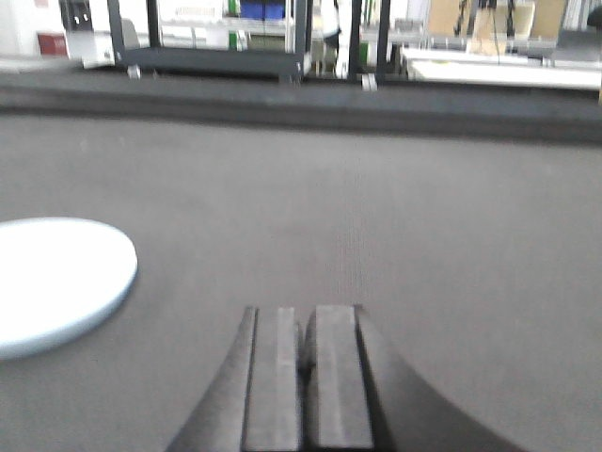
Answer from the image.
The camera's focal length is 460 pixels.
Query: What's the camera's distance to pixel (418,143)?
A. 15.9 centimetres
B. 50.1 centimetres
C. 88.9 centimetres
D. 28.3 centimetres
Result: C
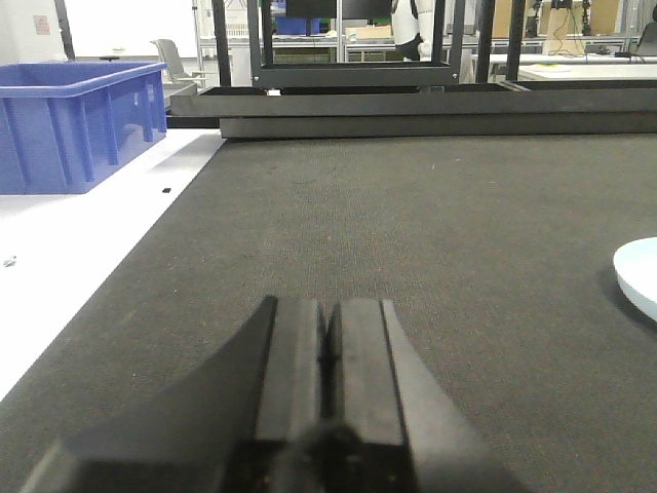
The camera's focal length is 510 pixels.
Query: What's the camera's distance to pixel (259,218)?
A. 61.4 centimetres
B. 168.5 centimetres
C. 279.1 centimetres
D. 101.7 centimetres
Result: A
